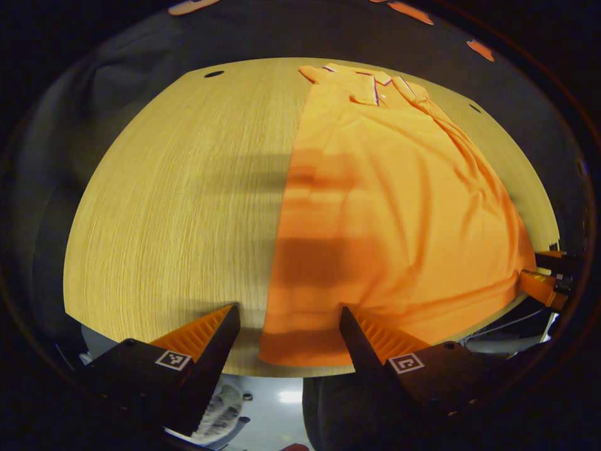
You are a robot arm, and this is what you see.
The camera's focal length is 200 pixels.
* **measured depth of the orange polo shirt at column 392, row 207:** 6.8in
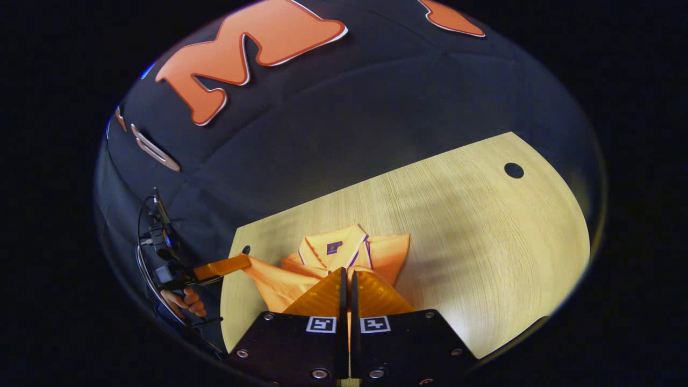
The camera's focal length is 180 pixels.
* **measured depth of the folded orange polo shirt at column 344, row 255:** 12.4in
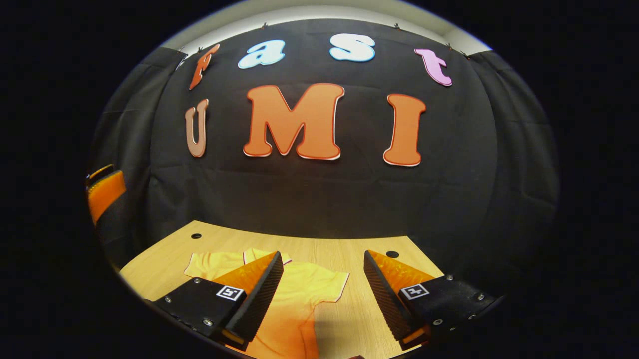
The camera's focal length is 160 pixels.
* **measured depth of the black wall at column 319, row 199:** 22.8in
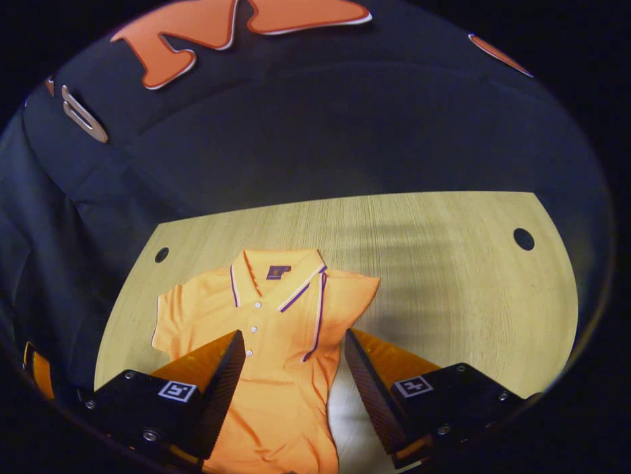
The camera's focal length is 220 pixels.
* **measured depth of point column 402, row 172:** 13.7in
